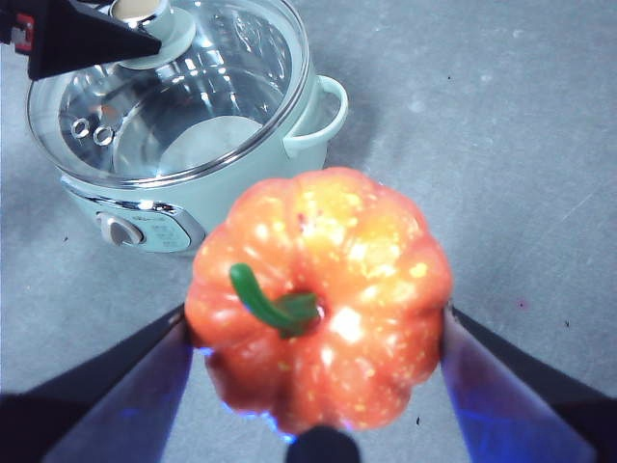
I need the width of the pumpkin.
The pumpkin: about 0.066 m.
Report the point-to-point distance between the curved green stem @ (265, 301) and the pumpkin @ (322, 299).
Straight line: 0.017 m.
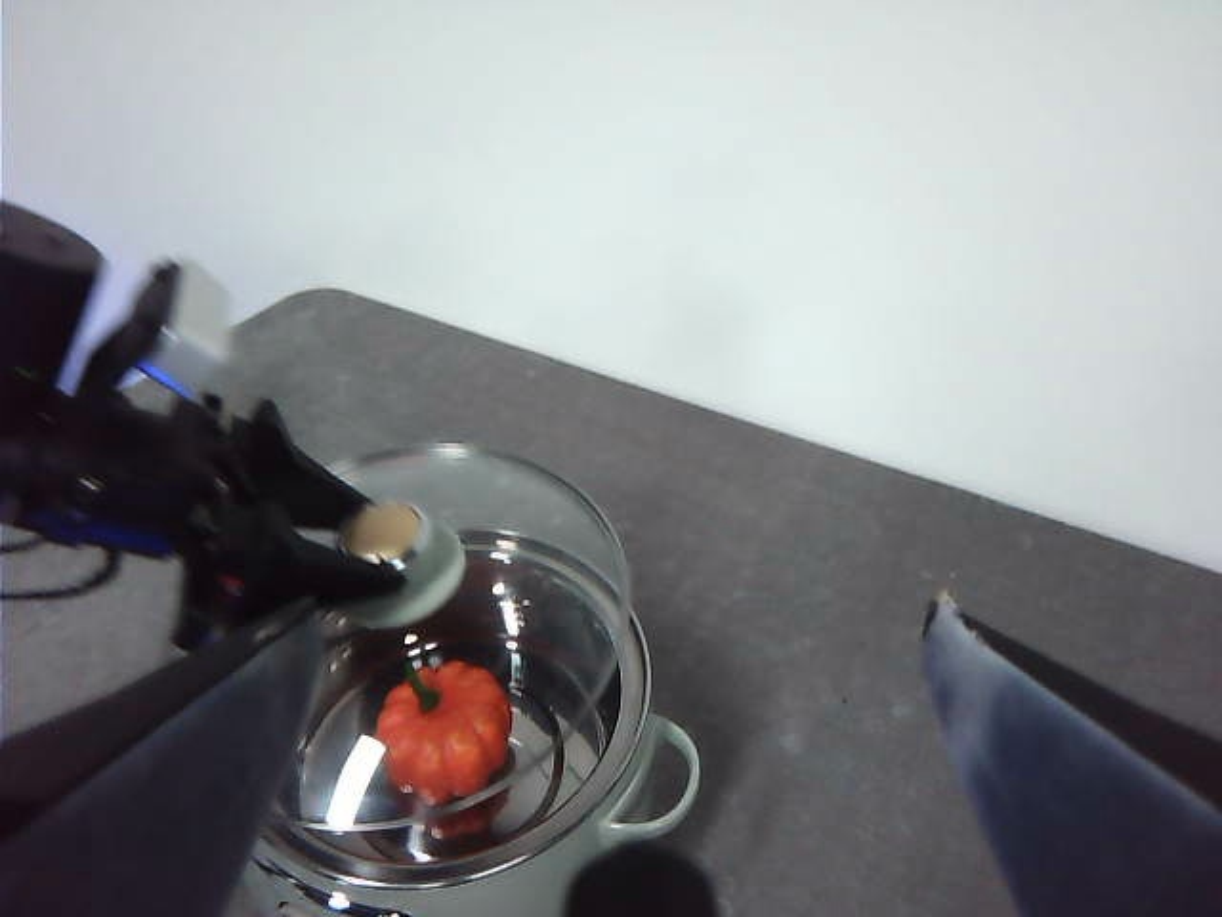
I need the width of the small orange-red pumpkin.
The small orange-red pumpkin: about 0.076 m.
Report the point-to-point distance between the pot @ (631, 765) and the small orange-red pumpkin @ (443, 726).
Straight line: 0.115 m.
